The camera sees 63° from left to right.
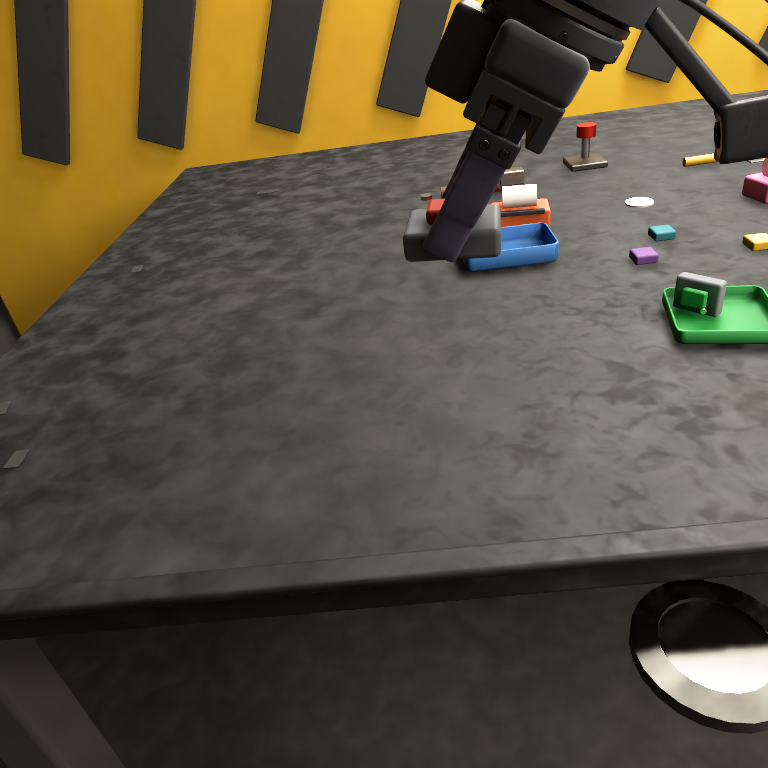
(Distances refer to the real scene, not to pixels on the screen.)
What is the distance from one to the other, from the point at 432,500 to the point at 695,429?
241mm

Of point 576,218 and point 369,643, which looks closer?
point 576,218

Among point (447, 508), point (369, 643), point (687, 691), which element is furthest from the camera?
point (369, 643)

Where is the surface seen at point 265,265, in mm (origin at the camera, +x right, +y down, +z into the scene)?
(-190, -190, 1002)

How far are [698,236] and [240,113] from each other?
1376 mm

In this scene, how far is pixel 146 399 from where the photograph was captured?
0.706m

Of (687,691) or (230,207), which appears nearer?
(687,691)

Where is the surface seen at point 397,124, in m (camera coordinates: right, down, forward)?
(0.039, -0.754, 1.817)

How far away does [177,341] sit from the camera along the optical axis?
81.7 centimetres

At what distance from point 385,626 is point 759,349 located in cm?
95.6

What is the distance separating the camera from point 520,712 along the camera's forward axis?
113.6 cm

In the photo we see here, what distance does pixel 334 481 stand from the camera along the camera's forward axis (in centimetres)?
55.0

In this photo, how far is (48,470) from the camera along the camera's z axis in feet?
2.026

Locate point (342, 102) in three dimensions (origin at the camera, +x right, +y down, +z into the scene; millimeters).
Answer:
(-118, -803, 1784)

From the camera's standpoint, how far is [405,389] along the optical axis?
25.84 inches

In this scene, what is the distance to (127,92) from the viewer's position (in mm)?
1765

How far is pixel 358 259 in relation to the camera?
973mm

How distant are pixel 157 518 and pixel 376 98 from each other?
5.110 feet

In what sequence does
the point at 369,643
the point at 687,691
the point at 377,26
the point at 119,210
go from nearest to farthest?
1. the point at 687,691
2. the point at 369,643
3. the point at 377,26
4. the point at 119,210

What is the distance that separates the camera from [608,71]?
5.724 ft

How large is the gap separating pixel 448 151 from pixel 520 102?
1.271m

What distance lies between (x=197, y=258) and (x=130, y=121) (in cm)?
100.6

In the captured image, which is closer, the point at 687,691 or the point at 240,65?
the point at 687,691
